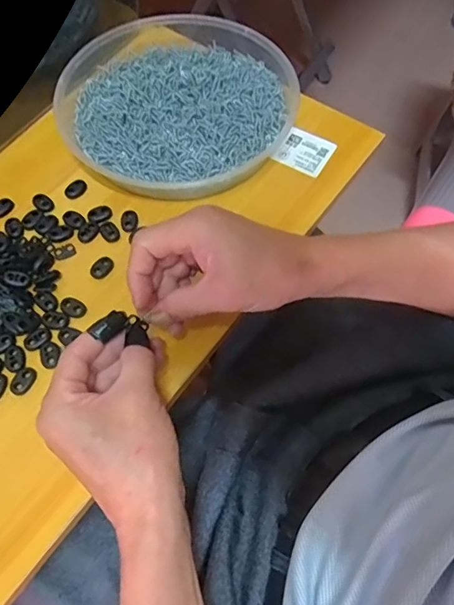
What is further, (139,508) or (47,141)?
(47,141)

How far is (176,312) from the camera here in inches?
13.10

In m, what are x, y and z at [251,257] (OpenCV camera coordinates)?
(0.015, -0.029, 0.310)

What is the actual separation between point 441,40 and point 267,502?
4.838 feet

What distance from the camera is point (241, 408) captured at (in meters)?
0.35

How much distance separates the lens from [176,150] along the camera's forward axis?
45.0 centimetres

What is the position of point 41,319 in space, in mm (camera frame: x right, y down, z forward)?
(-150, 13, 390)

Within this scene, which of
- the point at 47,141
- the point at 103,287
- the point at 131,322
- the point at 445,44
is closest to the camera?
the point at 131,322

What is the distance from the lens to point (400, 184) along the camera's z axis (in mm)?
1063

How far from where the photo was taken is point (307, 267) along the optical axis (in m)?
0.32

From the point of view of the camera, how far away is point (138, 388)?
0.971 ft

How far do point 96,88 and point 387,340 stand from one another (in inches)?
14.67

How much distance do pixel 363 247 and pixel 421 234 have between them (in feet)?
0.15

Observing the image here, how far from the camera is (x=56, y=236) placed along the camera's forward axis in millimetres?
428

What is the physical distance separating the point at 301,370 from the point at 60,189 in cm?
27.6

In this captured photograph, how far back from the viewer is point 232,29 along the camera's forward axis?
0.50m

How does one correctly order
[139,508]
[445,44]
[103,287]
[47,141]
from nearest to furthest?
[139,508] → [103,287] → [47,141] → [445,44]

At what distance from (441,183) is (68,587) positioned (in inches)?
33.84

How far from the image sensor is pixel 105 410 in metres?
0.28

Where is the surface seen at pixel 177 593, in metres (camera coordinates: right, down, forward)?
(-0.026, 0.155, 0.257)

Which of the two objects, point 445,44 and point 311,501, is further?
point 445,44

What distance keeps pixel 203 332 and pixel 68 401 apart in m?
0.13

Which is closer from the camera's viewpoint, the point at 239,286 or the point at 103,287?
the point at 239,286
